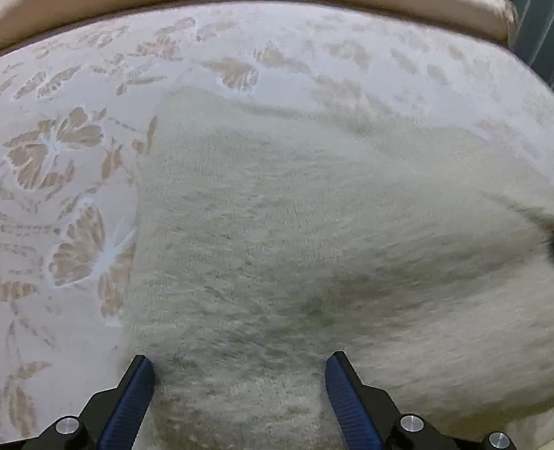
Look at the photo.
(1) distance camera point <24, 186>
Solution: about 24.4 centimetres
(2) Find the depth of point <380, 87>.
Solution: about 38.6 centimetres
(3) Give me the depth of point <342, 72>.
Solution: about 39.7 centimetres
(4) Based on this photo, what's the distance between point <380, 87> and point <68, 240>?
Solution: about 39.5 centimetres
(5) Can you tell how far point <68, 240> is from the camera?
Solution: about 21.2 centimetres
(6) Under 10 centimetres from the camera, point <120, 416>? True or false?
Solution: true
